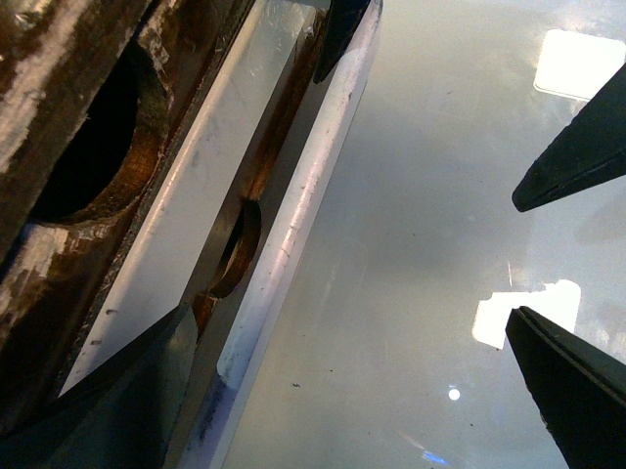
(1) Would a 1 in advance of the TCP along its approach vector fall short of the white bar handle seen at (292, 214)?
Solution: No
(2) Lateral offset, tool tip to the white bar handle seen at (292, 214)?
Solution: Left by 0.6 in
(3) For the gripper to line up with the white bar handle seen at (292, 214), what vertical move in the end effector's frame is needed?
Solution: Up by 0.9 in
